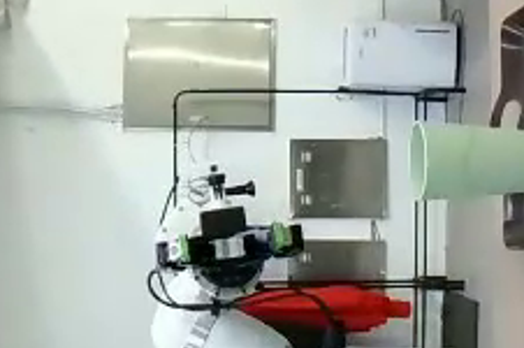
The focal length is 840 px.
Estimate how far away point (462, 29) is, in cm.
405.2
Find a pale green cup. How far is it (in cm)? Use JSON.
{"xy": [457, 163], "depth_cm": 85.3}
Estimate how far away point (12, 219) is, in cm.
412.3
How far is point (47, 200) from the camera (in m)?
4.13
